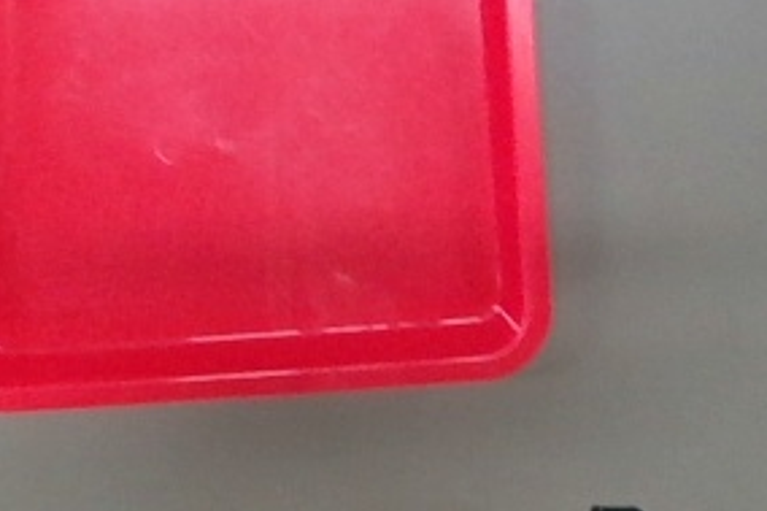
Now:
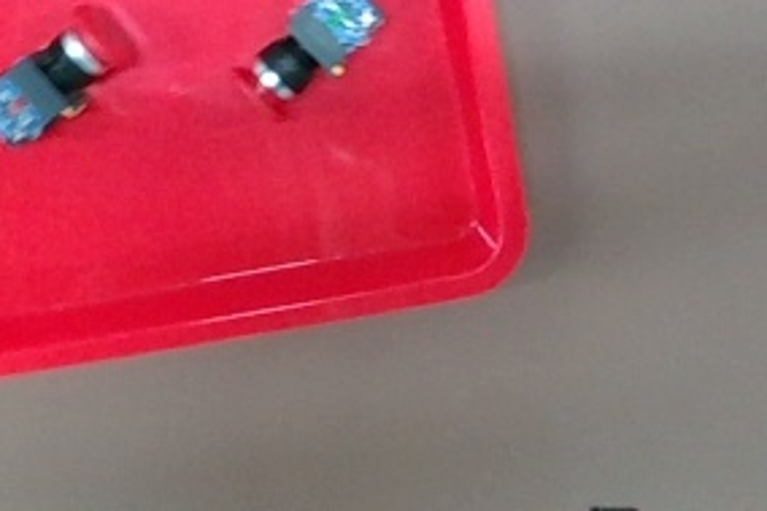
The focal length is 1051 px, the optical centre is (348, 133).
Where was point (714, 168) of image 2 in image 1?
[735, 280]
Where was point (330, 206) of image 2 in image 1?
[357, 277]
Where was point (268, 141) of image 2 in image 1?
[302, 207]
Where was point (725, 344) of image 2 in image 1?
[732, 459]
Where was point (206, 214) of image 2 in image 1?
[234, 271]
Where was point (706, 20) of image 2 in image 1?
[739, 134]
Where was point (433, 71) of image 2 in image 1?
[472, 154]
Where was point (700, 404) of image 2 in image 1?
out of view
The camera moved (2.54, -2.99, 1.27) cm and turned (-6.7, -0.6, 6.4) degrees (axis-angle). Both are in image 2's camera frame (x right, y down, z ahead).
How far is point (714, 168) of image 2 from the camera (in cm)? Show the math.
In image 1: (735, 280)
Lens distortion: small
Corrected for the turn = (735, 280) rotated by (6.7, 0.6, -6.4) degrees = (752, 112)
Disparity in y = 112 − 168 = -56 px
Pixels from centre = 112 − 133 = -21 px
Depth = (focal length × move down − pixels from centre × move ahead) / disparity = (1051 × (-2.99) − (-21) × 1.27) / (-56) = (-3142.49 − (-26.67)) / (-56) = -3115.82 / (-56) = 55.6 cm
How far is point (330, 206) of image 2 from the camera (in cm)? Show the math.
In image 1: (357, 277)
Lens distortion: small
Corrected for the turn = (357, 277) rotated by (6.7, 0.6, -6.4) degrees = (377, 151)
Disparity in y = 151 − 206 = -55 px
Pixels from centre = 151 − 133 = 18 px
Depth = (focal length × move down − pixels from centre × move ahead) / disparity = (1051 × (-2.99) − 18 × 1.27) / (-55) = (-3142.49 − 22.86) / (-55) = -3165.35 / (-55) = 57.6 cm
